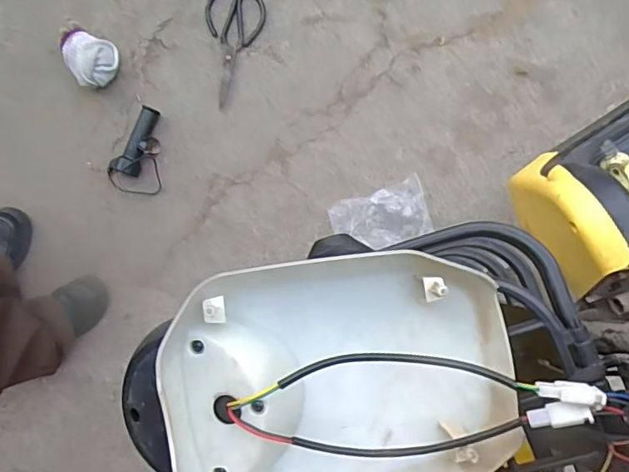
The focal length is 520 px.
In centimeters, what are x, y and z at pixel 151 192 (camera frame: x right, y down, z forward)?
(-31.5, -8.4, 98.9)

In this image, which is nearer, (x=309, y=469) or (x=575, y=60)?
(x=309, y=469)

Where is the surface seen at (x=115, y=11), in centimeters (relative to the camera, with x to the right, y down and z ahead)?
(-38.1, -43.1, 97.9)

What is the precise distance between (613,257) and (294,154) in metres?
0.583

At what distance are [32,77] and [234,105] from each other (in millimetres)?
396

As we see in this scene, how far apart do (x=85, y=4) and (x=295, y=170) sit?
519mm

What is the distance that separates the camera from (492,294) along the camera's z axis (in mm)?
355

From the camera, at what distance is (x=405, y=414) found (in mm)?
380

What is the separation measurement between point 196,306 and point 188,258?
0.669 meters

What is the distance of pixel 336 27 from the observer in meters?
0.973

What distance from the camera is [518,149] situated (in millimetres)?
975

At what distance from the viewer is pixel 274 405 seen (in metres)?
0.347

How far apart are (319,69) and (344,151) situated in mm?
161

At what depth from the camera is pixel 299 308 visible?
1.219 feet

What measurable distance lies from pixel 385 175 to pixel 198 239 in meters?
0.377

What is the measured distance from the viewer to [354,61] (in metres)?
0.971

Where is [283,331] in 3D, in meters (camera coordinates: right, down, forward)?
(-0.022, 0.069, 0.370)

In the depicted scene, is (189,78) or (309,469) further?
(189,78)

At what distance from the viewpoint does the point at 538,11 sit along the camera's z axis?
0.967 meters

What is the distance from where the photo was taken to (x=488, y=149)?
0.970m

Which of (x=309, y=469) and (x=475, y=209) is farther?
(x=475, y=209)
